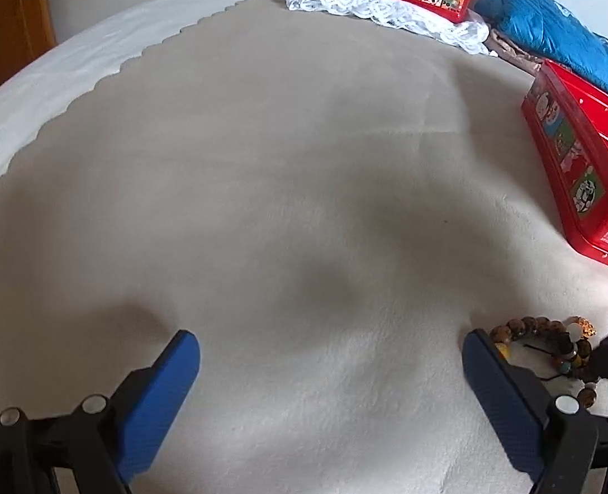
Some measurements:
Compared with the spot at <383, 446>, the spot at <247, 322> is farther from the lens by 27 millimetres.
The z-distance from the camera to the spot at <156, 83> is 255 millimetres.
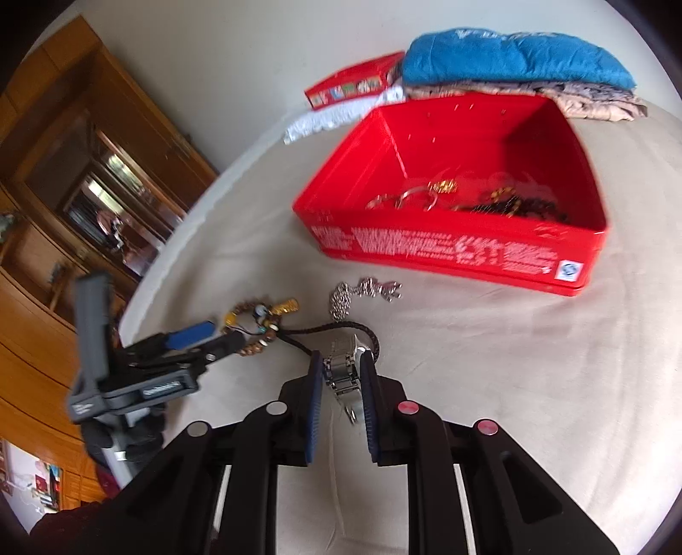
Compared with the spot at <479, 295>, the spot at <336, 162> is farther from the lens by 86 millimetres.
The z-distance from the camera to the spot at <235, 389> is 232 millimetres.
